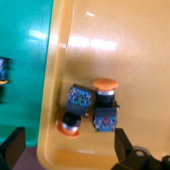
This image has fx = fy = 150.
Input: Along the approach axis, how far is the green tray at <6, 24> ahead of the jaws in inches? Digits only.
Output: 3.4
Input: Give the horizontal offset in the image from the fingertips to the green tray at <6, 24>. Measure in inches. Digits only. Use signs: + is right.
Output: -4.1
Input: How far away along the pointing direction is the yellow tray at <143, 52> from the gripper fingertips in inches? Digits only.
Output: 3.5
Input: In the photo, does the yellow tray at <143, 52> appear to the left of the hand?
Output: No.
